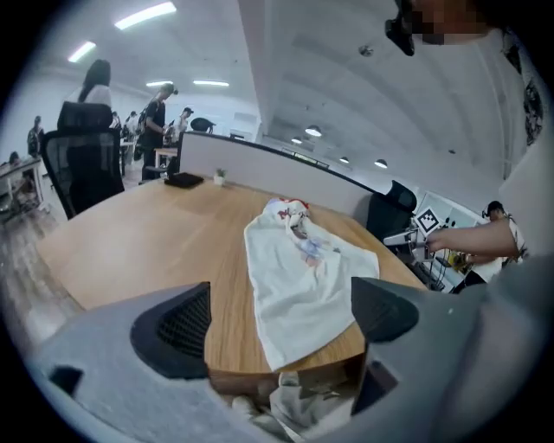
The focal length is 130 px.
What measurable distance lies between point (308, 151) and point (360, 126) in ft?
9.510

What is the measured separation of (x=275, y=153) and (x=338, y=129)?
5764mm

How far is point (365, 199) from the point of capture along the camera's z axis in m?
0.915

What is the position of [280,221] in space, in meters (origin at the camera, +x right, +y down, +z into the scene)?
(-0.004, 0.009, 0.446)

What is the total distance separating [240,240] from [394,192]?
42.81 inches

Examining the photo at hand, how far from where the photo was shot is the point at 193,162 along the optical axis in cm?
67.1

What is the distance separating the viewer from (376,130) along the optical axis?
3609 mm

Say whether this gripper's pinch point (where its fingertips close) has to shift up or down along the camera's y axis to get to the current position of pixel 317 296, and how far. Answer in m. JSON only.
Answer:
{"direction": "down", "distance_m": 0.098}

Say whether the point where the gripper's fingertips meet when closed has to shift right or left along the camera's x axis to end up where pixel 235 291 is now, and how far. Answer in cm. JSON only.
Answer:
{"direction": "left", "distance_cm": 8.3}

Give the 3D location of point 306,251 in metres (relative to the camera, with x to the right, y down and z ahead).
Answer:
(0.066, 0.088, 0.338)

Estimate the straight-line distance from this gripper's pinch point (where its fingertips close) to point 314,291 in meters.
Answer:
0.166

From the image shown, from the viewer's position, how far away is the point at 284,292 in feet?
0.706

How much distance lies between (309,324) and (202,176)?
0.869 meters

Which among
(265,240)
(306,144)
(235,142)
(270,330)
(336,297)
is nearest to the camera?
(270,330)

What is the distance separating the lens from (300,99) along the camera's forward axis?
3488 mm

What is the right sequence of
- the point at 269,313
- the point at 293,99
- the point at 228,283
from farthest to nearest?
the point at 293,99 > the point at 228,283 > the point at 269,313

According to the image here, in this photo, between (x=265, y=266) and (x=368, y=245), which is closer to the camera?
(x=265, y=266)

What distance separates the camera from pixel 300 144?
20.128 feet

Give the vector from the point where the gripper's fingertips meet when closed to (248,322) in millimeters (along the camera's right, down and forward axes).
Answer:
(-55, 93, 42)

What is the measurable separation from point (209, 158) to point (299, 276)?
788mm

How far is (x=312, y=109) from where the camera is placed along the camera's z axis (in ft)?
12.894

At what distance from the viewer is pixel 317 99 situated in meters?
3.256

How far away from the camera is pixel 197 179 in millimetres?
567

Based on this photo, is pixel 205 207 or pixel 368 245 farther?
pixel 368 245

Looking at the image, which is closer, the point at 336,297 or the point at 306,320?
the point at 306,320

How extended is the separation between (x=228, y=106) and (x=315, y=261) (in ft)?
18.839

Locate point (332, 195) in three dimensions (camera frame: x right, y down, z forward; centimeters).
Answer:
(35.5, -15.8, 87.5)
